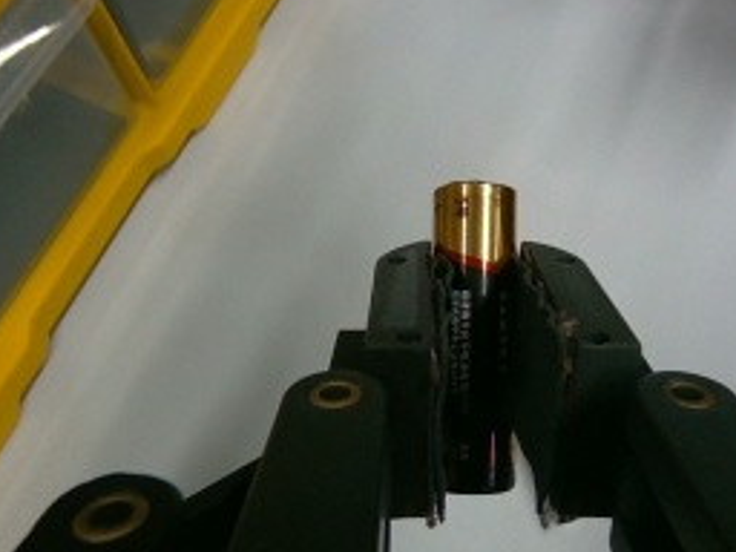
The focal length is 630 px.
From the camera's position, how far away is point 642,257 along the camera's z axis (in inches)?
10.36

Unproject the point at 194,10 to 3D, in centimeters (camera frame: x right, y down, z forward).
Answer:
(-7.3, -11.3, 27.2)

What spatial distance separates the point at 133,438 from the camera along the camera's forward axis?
24.4cm

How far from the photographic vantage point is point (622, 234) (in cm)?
26.7

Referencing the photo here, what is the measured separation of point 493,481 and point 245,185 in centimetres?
21.5

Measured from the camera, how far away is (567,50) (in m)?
0.301

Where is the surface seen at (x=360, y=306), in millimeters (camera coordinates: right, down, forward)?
(-2, 12, 259)

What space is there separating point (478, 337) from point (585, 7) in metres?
0.282

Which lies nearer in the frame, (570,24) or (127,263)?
(127,263)

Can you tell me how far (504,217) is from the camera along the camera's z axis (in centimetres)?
9.1

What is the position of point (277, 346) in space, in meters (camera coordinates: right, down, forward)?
(-0.036, 0.028, 0.255)

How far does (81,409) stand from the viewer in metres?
0.248

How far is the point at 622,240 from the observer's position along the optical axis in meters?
0.266

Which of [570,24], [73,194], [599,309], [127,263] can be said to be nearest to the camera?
[599,309]

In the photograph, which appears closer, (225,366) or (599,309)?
(599,309)

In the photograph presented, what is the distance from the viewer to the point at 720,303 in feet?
0.837

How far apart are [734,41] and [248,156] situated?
0.249 metres

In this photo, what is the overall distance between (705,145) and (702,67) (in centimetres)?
4.5

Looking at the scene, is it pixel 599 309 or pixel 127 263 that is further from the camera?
pixel 127 263

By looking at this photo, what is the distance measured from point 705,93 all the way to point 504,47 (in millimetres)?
101

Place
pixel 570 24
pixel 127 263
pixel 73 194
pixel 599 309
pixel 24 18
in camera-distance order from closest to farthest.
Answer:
pixel 599 309, pixel 24 18, pixel 73 194, pixel 127 263, pixel 570 24

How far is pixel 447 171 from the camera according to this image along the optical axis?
0.280 m

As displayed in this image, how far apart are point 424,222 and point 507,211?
7.13 inches
